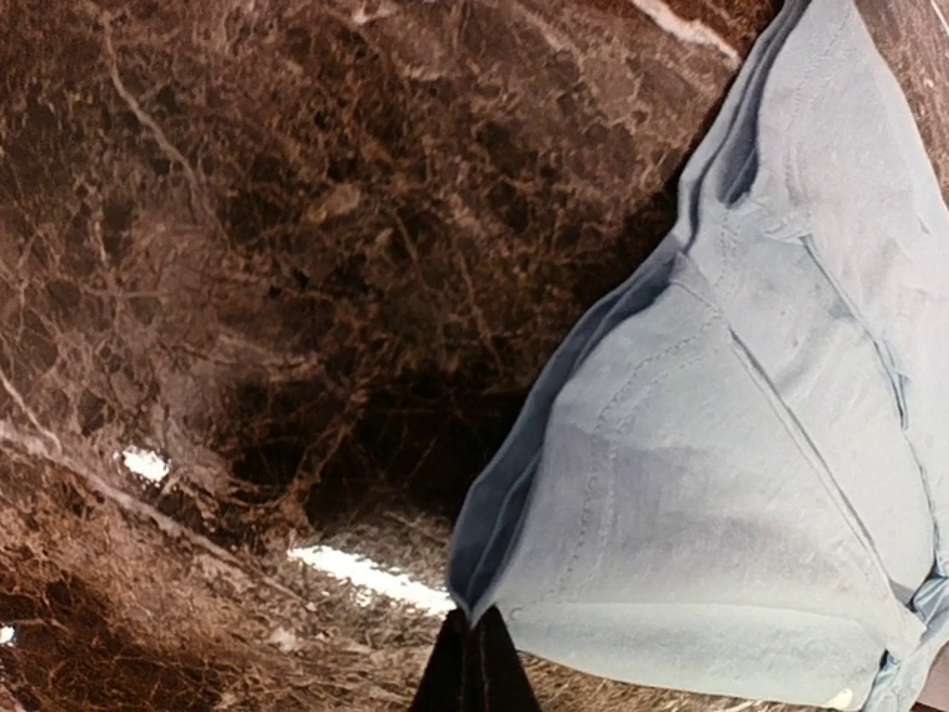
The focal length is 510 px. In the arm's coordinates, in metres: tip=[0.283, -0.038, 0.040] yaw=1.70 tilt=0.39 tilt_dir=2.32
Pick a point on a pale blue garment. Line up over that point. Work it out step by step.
Pale blue garment: pixel (706, 511)
Spot straight below the gripper: (435, 554)
Gap right in the image ≈ 0.084 m
Gap up in the image ≈ -0.004 m
Image right, in the arm's axes = (cos(yaw), sin(yaw)) = (cos(1.70), sin(1.70)) = (-0.129, 0.992)
Image up, in the arm's axes = (-sin(yaw), cos(yaw)) = (-0.992, -0.129)
Move = gap right × image right + gap up × image up = 0.084 × (-0.129, 0.992) + (-0.004) × (-0.992, -0.129) = (-0.007, 0.084) m
Target = tip + move = (0.283, -0.038) + (-0.007, 0.084) = (0.276, 0.046) m
Distance to move = √((-0.007)² + 0.084²) = 0.084 m
Lined up to begin with (within 0.02 m)? 0.084 ≥ 0.02, so no
